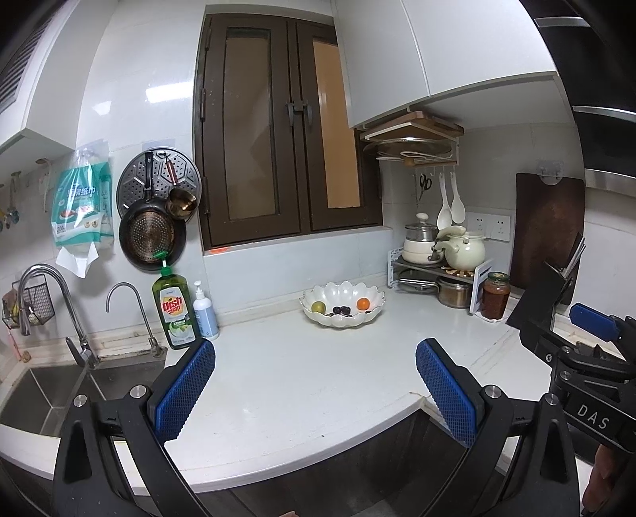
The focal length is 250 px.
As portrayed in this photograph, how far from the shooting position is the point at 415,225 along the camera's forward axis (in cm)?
87.7

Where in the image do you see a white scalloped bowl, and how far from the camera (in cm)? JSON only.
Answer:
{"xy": [373, 296], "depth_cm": 85.5}

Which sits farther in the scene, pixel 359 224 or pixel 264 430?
pixel 359 224

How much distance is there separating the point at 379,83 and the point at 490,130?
440 mm

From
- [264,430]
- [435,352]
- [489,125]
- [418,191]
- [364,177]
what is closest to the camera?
[435,352]

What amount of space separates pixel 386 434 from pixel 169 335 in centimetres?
64.9

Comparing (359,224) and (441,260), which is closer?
(441,260)

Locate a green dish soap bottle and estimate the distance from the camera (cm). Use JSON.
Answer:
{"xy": [175, 310], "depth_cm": 62.1}

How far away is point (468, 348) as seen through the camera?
0.553 metres

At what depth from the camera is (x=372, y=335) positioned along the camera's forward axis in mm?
691

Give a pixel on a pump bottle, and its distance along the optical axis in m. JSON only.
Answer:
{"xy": [205, 311], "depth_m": 0.677}

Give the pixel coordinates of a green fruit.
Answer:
[318, 306]

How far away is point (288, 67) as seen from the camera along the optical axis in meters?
0.714

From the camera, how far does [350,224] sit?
101.2 cm

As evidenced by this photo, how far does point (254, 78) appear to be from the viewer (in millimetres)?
680

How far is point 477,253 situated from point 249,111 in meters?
0.949

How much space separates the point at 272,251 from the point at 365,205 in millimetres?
469

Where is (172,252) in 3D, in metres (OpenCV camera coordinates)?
(-0.436, -0.052, 0.655)

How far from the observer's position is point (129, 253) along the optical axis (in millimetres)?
588

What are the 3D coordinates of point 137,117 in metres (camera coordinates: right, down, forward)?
(-0.569, -0.489, 0.509)

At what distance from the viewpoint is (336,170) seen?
93.7 cm
